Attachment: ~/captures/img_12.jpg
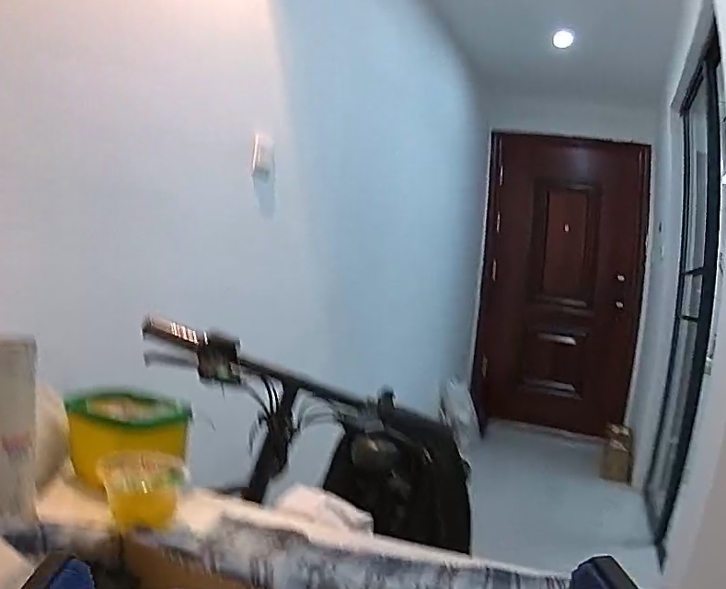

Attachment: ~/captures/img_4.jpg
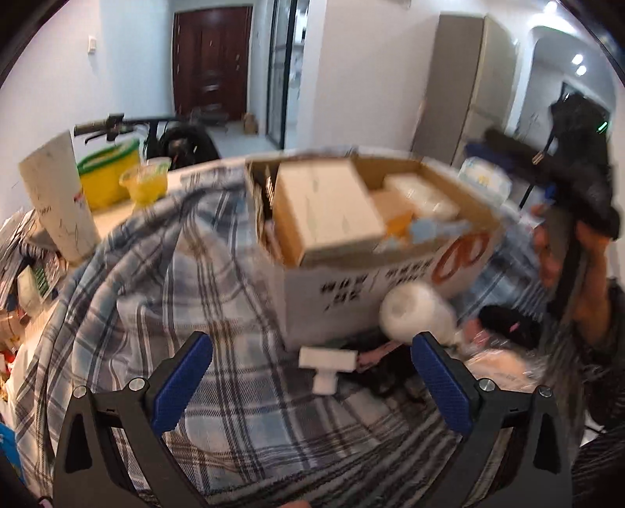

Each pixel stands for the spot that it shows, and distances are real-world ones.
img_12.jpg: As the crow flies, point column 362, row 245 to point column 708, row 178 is 1.54 m.
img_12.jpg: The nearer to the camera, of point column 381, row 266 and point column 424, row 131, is point column 381, row 266.
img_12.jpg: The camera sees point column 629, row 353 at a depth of 3.69 m.
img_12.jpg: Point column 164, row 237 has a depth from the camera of 1.15 m.
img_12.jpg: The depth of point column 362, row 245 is 2.11 m.
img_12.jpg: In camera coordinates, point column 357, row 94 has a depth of 1.95 m.
